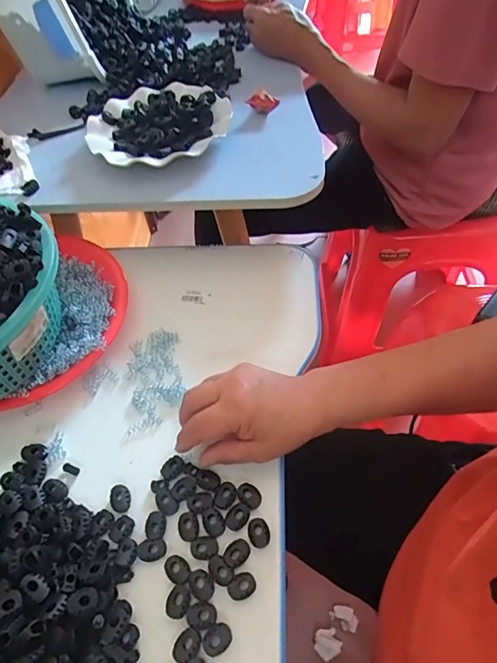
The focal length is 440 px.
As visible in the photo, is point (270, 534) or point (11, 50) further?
point (11, 50)

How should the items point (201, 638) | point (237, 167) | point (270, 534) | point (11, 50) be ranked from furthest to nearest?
1. point (11, 50)
2. point (237, 167)
3. point (270, 534)
4. point (201, 638)

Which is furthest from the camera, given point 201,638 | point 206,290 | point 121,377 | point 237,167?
point 237,167

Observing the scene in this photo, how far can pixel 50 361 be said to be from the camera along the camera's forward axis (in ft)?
1.437

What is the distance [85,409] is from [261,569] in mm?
224

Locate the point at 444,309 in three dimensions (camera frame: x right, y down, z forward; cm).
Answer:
(33.9, -3.7, 76.4)

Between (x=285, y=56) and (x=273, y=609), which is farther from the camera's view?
(x=285, y=56)

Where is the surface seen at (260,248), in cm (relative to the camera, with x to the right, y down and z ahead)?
(1.5, -10.3, 54.8)

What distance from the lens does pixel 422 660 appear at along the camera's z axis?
0.296 meters

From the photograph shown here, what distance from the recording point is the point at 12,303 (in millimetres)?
365

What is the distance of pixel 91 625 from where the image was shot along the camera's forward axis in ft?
1.025

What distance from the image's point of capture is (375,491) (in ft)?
1.559

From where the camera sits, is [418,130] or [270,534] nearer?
[270,534]

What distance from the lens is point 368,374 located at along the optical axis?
14.88 inches

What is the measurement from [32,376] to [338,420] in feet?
0.968

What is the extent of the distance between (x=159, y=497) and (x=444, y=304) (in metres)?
0.596

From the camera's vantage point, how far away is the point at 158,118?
22.48 inches

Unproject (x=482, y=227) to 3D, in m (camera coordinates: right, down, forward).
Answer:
(0.438, -0.194, 0.826)

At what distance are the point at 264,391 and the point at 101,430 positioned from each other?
0.174 metres

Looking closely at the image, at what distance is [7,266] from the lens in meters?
0.371

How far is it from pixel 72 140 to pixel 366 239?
535mm

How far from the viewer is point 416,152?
0.661 m

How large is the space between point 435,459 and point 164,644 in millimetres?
316
